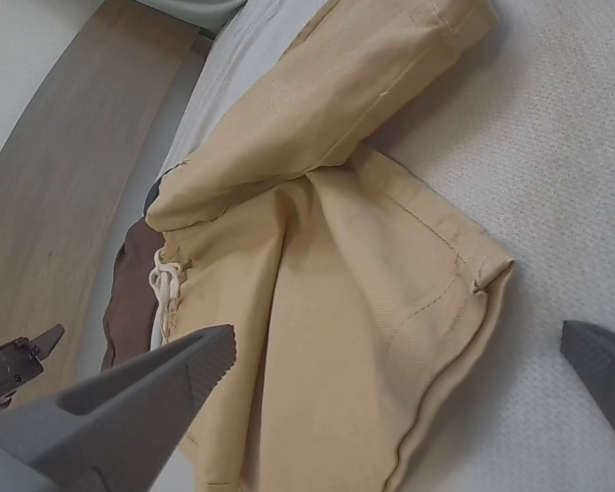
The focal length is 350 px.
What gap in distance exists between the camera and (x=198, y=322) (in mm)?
346

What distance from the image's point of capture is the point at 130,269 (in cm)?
59.2

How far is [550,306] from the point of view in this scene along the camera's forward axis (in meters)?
0.084

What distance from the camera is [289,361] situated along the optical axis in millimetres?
193

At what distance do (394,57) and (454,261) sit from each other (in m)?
0.078

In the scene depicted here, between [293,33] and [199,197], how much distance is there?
0.253 metres

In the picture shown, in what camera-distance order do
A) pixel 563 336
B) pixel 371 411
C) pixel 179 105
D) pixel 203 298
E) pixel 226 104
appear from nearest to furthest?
pixel 563 336 → pixel 371 411 → pixel 203 298 → pixel 226 104 → pixel 179 105

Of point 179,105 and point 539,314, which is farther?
point 179,105

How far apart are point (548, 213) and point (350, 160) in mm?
101

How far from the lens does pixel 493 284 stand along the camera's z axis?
0.317 feet

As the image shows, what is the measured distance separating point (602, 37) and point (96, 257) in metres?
1.137

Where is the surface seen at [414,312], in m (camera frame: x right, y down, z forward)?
(0.034, 0.023, 0.114)

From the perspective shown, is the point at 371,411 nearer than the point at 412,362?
No

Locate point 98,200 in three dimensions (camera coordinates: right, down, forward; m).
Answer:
(-0.620, -0.103, 1.002)

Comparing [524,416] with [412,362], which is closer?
[524,416]

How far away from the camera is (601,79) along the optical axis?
0.074 m

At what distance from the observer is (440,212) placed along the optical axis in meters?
0.124

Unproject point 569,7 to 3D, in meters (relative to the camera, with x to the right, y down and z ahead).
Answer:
(0.094, -0.084, 0.085)

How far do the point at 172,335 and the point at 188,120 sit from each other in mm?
716

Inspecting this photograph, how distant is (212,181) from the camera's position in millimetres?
238

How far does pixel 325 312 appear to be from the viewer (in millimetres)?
177

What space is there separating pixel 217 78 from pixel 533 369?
0.862m

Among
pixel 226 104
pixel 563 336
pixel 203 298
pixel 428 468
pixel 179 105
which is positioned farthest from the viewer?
pixel 179 105
